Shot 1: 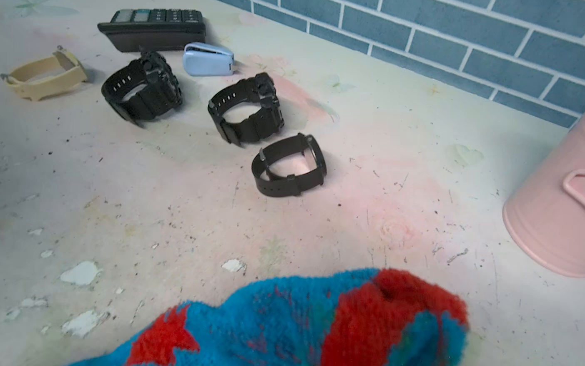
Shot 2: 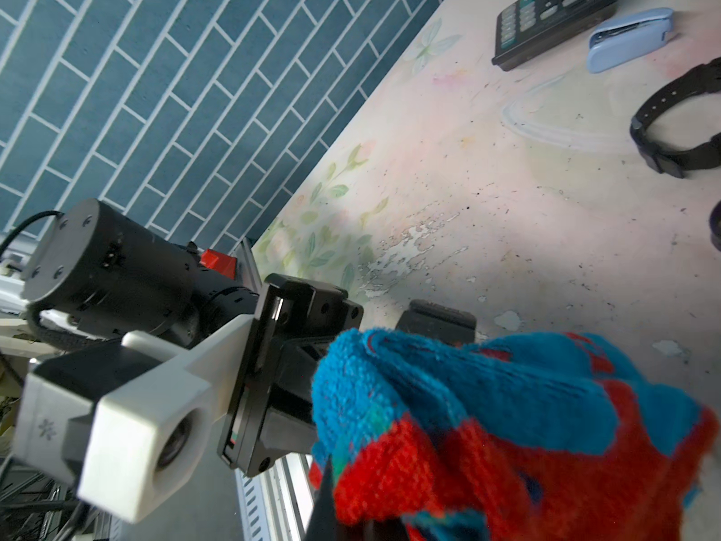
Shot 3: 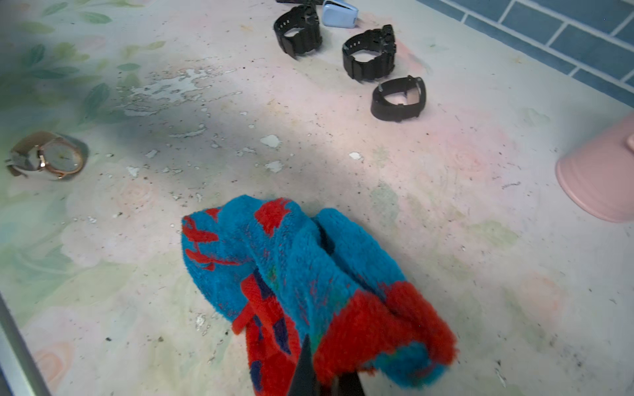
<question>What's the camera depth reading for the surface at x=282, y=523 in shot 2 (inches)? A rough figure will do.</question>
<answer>13 inches</answer>
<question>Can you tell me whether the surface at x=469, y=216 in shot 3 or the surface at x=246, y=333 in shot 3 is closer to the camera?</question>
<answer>the surface at x=246, y=333 in shot 3</answer>
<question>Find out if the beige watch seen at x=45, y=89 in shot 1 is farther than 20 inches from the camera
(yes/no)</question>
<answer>no</answer>
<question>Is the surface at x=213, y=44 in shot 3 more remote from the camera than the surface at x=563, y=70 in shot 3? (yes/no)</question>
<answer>no</answer>
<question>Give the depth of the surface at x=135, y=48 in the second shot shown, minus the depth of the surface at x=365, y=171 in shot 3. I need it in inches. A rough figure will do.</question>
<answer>8 inches</answer>
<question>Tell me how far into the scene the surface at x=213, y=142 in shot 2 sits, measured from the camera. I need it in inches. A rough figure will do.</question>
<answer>22 inches</answer>
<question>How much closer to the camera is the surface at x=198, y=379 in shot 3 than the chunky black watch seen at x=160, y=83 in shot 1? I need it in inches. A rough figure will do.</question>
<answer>6 inches</answer>
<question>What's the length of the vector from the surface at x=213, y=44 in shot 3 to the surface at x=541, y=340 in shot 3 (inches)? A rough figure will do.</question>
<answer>20 inches</answer>
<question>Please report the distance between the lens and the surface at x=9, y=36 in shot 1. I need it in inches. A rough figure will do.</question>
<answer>17 inches</answer>
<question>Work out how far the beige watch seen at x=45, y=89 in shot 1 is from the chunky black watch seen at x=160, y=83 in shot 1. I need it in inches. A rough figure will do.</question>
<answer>5 inches</answer>
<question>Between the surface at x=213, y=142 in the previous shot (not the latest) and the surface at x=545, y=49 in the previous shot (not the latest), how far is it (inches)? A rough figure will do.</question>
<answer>21 inches</answer>
